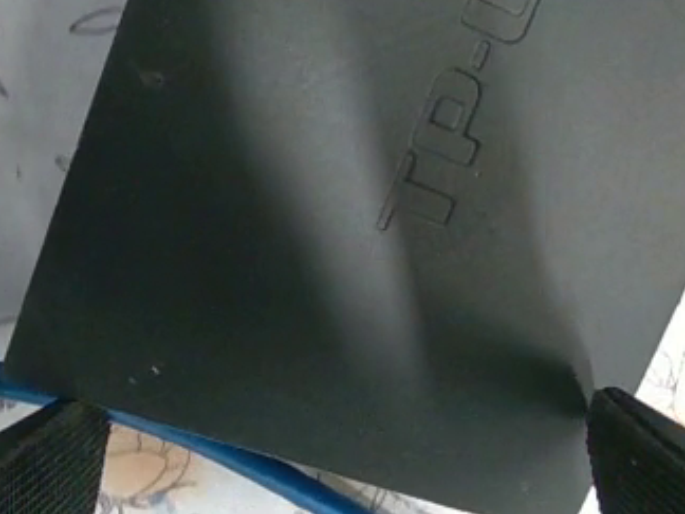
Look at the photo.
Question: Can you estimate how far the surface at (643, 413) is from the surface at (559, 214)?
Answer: About 3.3 centimetres.

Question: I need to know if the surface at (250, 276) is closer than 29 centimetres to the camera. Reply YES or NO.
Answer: YES

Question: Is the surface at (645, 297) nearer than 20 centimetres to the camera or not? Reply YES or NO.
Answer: YES

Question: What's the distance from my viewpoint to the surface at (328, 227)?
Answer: The surface at (328, 227) sits about 13.7 centimetres away.

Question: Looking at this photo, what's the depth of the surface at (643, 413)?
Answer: Close to 12.7 centimetres.

